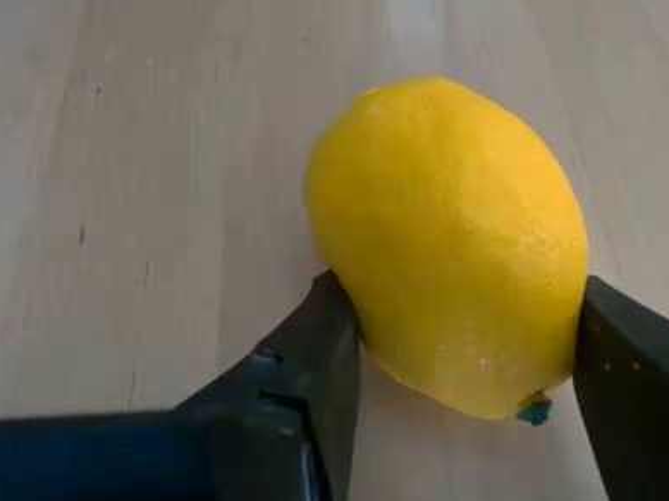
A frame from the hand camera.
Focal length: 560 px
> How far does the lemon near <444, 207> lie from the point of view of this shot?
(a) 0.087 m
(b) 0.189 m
(a) 0.087 m
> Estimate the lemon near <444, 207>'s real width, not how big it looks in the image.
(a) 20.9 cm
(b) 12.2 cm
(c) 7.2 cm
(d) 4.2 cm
(d) 4.2 cm
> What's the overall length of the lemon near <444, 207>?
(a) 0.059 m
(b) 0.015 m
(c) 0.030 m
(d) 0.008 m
(a) 0.059 m
